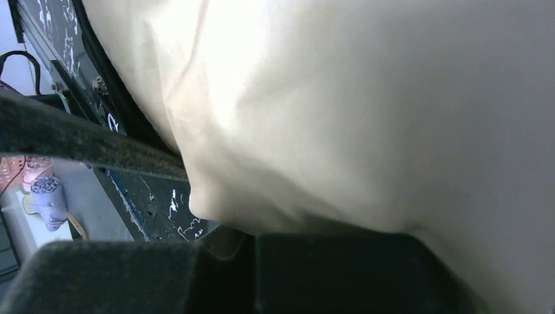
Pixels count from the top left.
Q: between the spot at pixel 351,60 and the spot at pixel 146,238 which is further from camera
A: the spot at pixel 146,238
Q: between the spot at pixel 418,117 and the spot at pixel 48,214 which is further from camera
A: the spot at pixel 48,214
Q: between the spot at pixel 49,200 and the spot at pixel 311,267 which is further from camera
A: the spot at pixel 49,200
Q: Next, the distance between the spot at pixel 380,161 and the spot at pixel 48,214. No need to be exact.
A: around 922 mm
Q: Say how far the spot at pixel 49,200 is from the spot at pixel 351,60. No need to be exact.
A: around 878 mm
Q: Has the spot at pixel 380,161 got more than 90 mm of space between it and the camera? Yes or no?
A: no
